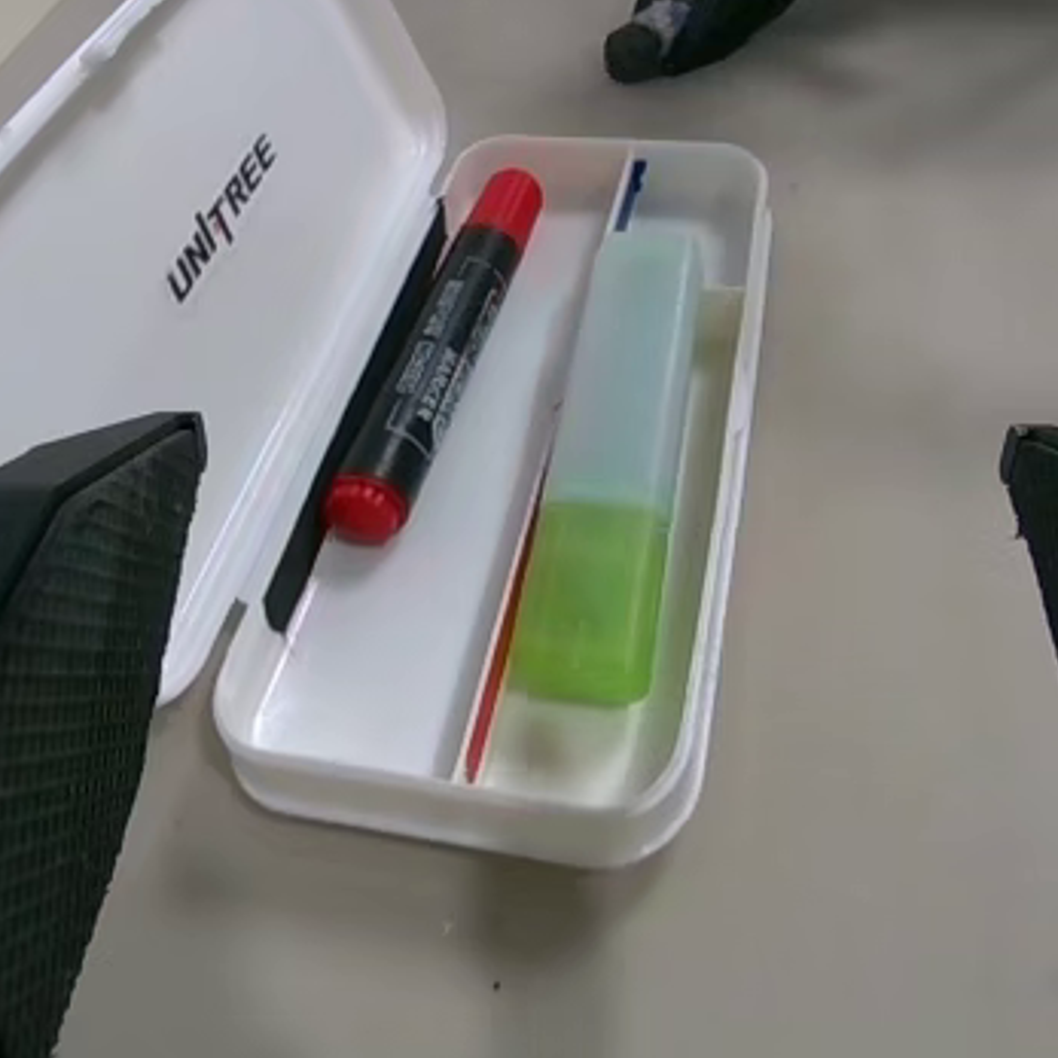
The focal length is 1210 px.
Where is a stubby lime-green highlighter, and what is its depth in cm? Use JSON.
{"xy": [593, 593], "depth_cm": 22.5}
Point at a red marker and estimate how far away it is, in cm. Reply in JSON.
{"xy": [376, 489], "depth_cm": 24.4}
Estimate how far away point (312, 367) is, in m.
0.28
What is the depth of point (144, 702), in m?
0.09
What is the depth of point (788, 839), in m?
0.19
